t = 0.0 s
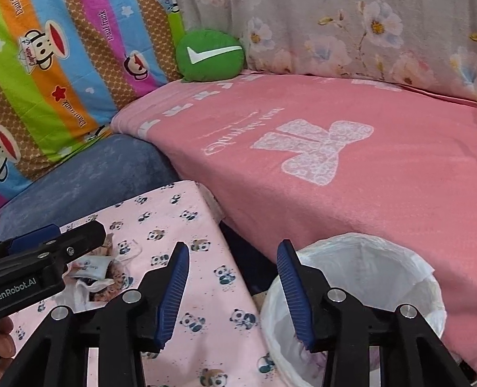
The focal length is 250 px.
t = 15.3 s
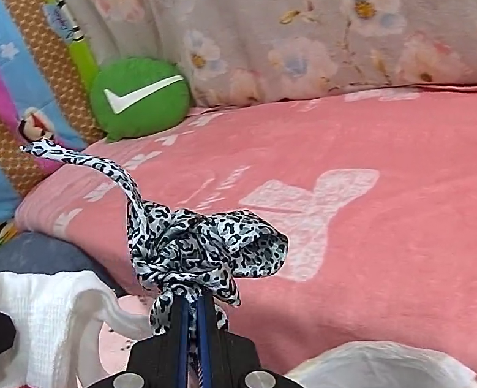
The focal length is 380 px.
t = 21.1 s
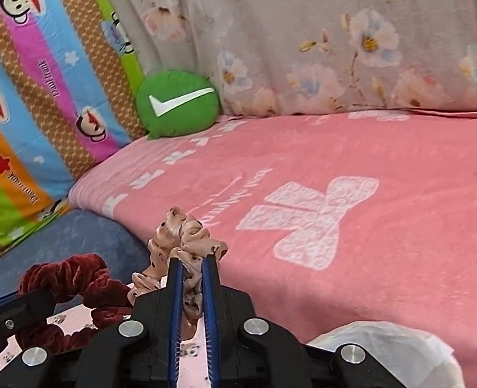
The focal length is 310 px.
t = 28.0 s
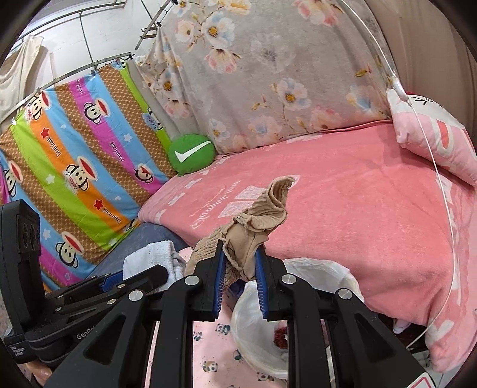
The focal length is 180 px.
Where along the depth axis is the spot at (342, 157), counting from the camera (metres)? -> 0.557 meters
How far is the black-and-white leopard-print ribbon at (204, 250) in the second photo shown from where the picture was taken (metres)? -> 0.136 meters
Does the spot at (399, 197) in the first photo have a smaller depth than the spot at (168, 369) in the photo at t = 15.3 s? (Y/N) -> N
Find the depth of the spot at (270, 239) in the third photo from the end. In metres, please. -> 0.148 meters
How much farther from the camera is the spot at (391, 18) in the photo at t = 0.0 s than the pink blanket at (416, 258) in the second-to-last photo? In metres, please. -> 0.145 meters
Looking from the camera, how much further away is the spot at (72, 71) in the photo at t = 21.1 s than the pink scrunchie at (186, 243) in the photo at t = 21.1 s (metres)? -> 0.812 meters
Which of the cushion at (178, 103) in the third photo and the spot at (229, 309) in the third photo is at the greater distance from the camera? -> the cushion at (178, 103) in the third photo
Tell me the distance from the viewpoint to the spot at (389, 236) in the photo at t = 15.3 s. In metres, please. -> 0.471 meters
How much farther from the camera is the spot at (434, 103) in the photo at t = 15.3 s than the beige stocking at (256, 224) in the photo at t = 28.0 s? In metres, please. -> 0.645 meters
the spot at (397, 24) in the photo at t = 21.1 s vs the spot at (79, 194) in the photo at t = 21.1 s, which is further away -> the spot at (79, 194) in the photo at t = 21.1 s
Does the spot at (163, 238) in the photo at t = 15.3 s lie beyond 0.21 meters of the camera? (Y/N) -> N
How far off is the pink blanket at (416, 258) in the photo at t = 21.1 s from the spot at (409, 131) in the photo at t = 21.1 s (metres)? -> 0.446 meters
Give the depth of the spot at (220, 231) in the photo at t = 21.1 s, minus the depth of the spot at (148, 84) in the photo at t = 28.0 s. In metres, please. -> -0.422 meters
